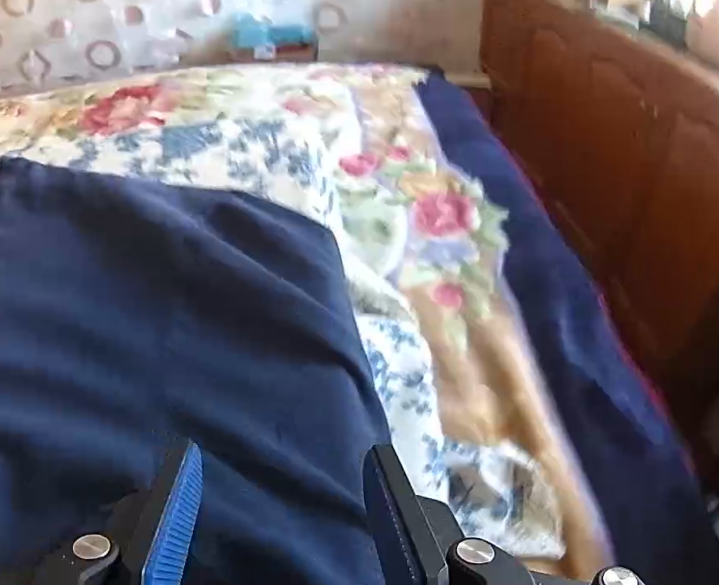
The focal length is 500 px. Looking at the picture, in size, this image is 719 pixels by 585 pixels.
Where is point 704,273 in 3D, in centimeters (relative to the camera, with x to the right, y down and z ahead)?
(75.4, -5.3, 89.7)

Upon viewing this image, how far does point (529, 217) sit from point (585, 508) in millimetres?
484

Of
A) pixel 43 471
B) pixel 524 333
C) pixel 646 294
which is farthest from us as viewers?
pixel 646 294

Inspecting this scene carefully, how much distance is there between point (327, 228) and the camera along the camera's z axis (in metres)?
0.249

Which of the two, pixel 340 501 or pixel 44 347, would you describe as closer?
pixel 340 501

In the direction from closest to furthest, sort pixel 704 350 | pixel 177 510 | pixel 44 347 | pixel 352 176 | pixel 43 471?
pixel 177 510, pixel 43 471, pixel 44 347, pixel 352 176, pixel 704 350

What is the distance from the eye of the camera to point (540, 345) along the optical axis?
543mm

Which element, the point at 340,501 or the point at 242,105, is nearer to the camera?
the point at 340,501

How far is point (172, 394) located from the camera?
0.530 feet

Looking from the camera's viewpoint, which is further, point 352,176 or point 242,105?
point 242,105

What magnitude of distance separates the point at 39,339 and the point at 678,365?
3.966 ft

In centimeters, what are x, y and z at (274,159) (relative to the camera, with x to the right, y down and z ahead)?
(-5.1, -8.3, 30.0)

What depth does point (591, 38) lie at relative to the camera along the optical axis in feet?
3.862

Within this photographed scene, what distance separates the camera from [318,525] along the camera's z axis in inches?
5.48

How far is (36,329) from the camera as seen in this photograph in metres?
0.178

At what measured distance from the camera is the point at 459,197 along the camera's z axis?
0.792 metres

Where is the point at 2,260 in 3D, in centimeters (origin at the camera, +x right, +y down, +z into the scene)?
(-18.3, -2.0, 21.2)

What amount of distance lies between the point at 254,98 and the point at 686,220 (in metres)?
1.021

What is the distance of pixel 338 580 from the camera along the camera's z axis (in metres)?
0.126

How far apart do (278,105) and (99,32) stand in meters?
1.188

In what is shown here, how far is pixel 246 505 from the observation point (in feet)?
0.457

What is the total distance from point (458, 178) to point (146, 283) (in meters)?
0.721

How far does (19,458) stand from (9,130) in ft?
4.031
